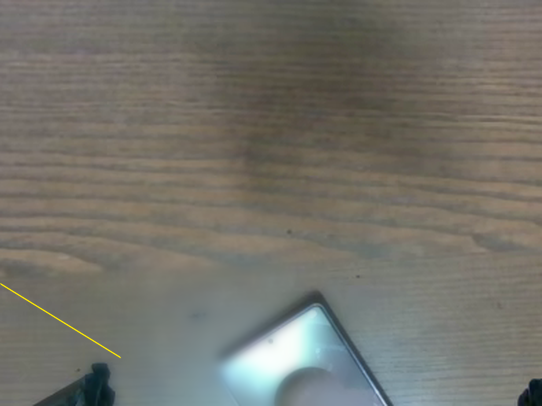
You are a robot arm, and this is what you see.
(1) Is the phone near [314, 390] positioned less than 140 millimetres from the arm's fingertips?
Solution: no
